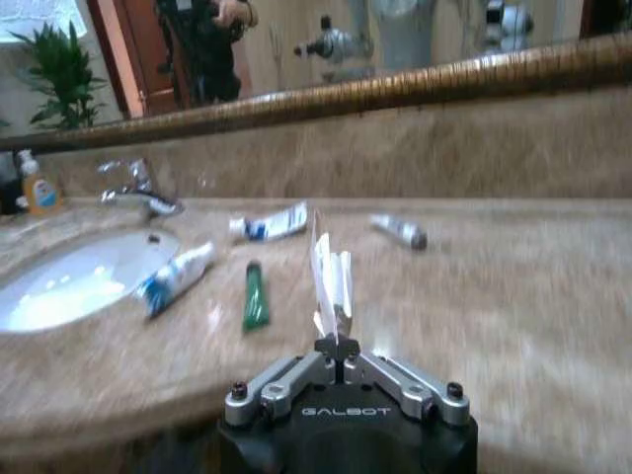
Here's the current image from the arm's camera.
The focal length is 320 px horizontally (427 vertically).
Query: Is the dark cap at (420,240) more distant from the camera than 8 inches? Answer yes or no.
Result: Yes.
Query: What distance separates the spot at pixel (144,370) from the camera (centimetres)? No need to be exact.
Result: ~40 centimetres.
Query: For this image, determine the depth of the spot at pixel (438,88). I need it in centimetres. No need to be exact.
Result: ~53 centimetres.
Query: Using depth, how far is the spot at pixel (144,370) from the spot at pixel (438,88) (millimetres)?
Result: ~539 millimetres.
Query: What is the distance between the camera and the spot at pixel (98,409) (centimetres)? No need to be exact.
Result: ~37 centimetres.
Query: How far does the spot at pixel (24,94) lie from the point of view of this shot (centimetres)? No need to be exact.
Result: ~134 centimetres.
